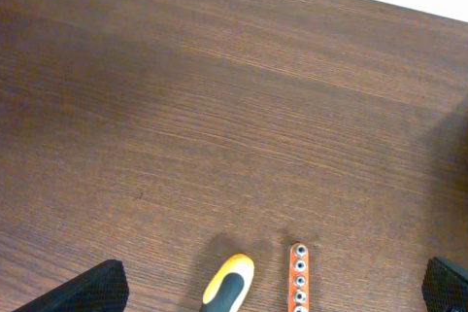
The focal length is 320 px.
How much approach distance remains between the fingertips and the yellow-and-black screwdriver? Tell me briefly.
Close to 0.110 metres.

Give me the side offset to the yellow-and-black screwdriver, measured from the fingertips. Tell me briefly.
0.037 metres left or so.

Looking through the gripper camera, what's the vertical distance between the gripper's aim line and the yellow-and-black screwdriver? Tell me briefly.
Roughly 0.122 metres down.

